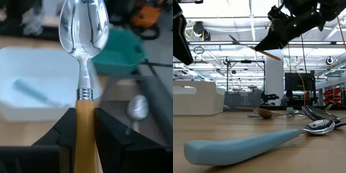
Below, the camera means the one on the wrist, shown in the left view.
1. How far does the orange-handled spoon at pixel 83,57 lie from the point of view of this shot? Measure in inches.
4.5 inches
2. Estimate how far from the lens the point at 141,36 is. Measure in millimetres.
2629 millimetres
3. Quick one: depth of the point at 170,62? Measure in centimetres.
228.9 centimetres
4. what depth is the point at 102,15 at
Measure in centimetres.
11.8 centimetres
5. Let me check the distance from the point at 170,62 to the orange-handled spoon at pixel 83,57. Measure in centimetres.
248.3 centimetres
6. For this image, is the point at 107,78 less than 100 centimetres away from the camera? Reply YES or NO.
YES
